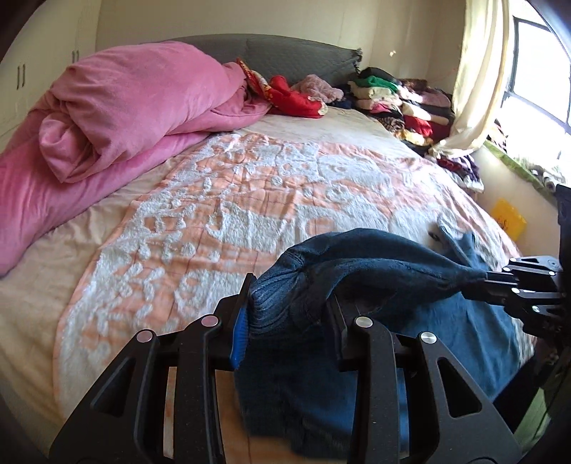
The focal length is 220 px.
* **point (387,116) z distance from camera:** 1.436 meters
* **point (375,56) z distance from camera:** 1.668 meters
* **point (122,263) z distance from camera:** 0.228 meters
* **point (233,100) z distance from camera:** 0.751 meters
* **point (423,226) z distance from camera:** 0.380 meters
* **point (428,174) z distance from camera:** 0.639 meters
